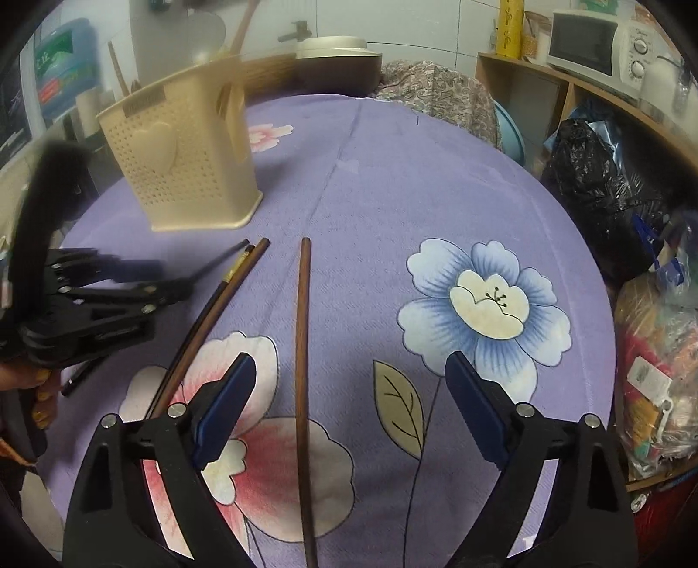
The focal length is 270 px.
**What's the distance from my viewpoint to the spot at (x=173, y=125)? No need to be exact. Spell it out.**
one hundred forty-seven millimetres

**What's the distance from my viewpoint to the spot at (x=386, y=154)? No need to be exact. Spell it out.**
three hundred eighteen millimetres

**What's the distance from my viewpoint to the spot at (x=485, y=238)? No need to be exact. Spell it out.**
two hundred fifteen millimetres

